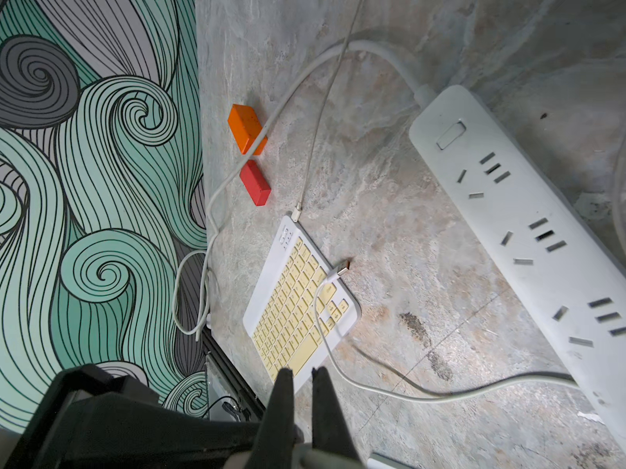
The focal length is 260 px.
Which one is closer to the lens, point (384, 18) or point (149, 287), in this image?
point (384, 18)
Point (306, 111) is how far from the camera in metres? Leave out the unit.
0.276
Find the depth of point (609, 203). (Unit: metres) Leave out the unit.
0.137
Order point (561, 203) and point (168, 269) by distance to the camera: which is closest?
point (561, 203)
